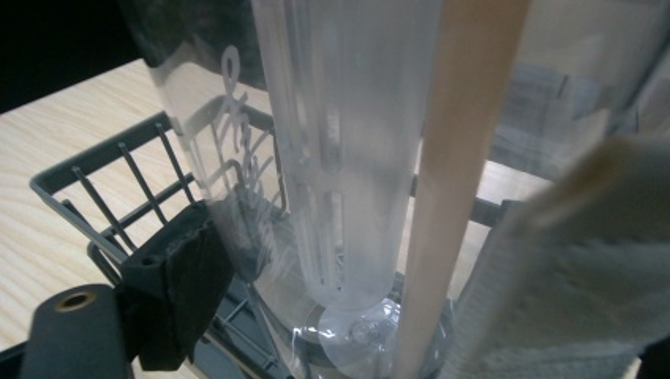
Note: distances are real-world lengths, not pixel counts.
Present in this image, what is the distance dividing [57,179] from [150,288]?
0.367ft

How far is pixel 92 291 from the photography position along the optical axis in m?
0.06

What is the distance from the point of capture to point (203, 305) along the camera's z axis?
7.5 centimetres

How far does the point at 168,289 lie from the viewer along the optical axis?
0.06m

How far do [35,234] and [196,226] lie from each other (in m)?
0.26

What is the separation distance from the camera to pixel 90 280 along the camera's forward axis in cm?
21.9

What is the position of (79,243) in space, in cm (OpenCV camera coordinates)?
(-18.0, 3.9, 24.2)

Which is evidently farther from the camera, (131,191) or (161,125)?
(131,191)

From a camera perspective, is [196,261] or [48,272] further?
[48,272]

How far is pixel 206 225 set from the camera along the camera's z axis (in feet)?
0.25

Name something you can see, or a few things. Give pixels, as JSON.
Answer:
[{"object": "basket wires", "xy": [119, 182]}, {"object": "pale wooden stick", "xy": [457, 172]}, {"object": "inner clear tube", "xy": [346, 172]}, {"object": "cup wall", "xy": [259, 158]}]

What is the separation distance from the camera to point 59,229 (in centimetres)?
25.1

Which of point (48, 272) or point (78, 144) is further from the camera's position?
point (78, 144)

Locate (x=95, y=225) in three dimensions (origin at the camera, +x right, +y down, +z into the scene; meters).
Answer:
(-0.178, 0.027, 0.254)

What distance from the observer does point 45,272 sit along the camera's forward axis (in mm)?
225

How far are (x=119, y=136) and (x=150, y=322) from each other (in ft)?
0.39

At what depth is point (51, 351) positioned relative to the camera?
0.05 metres
